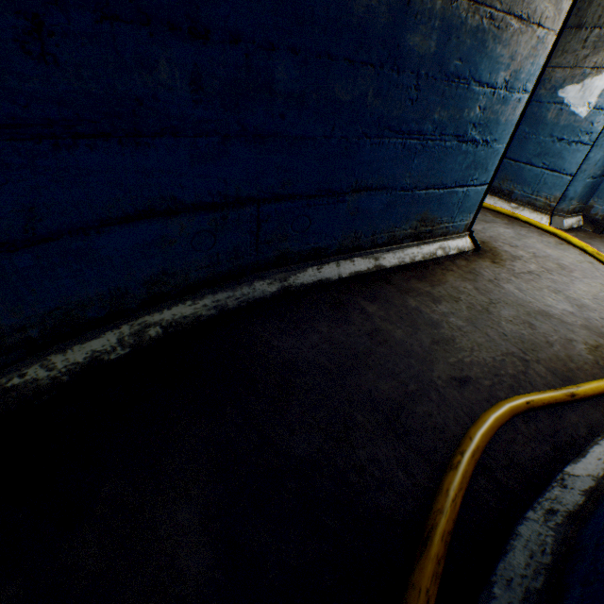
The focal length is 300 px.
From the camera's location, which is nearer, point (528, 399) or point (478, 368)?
point (528, 399)

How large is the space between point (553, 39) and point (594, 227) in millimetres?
2857

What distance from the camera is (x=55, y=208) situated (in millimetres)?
1053

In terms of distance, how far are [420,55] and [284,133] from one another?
900 millimetres

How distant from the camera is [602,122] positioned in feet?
10.6

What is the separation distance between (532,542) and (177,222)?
1772 mm

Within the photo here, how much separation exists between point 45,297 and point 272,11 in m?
1.43

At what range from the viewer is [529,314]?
2.16m

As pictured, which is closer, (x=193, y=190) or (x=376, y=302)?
(x=193, y=190)

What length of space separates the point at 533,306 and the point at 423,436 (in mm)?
1646

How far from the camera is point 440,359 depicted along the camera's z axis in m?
1.69

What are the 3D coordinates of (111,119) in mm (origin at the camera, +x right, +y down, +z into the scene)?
(-664, -638, 1055)

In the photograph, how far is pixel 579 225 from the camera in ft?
13.0

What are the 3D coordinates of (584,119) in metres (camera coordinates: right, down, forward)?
(3.12, -2.01, 3.33)

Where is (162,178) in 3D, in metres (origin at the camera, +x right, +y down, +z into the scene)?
(-0.58, -0.51, 1.26)

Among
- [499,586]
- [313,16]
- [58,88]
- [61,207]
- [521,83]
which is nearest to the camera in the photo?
[499,586]

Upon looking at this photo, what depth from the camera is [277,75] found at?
52.4 inches

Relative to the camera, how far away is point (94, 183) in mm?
1105

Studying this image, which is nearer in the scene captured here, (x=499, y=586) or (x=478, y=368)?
(x=499, y=586)

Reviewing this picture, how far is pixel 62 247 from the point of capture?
3.69 feet

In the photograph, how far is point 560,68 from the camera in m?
3.42

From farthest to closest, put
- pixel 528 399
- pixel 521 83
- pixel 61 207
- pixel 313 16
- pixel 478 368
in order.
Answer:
pixel 521 83 > pixel 478 368 > pixel 528 399 > pixel 313 16 > pixel 61 207

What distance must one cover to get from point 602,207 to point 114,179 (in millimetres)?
5251
